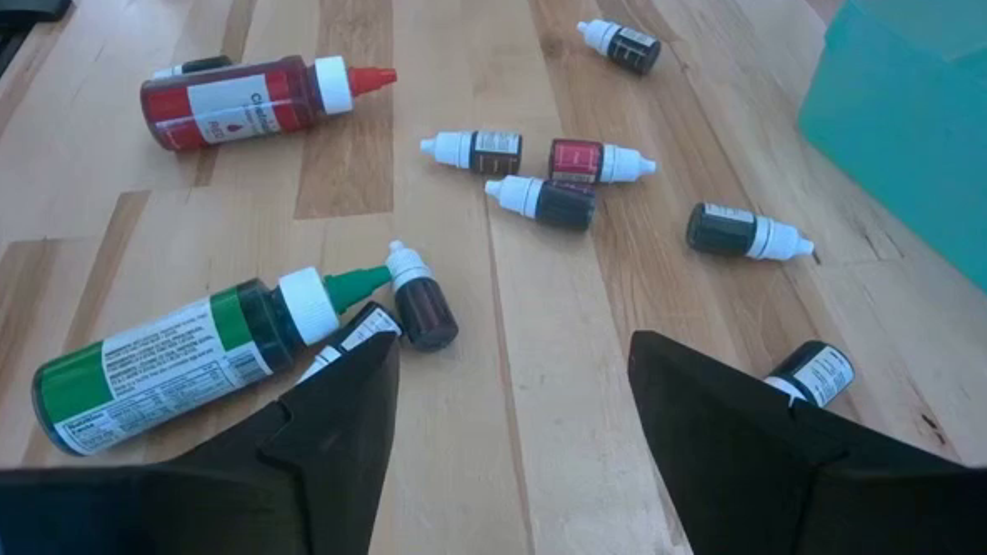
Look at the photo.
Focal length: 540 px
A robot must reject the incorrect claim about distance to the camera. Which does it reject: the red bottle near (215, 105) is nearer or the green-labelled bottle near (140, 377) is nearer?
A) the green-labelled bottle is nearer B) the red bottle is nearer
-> B
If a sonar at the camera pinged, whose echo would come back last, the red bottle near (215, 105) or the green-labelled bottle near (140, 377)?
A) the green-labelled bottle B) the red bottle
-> B
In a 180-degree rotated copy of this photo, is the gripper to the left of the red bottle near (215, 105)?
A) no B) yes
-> B
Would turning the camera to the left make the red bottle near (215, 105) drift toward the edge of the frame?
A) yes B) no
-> B
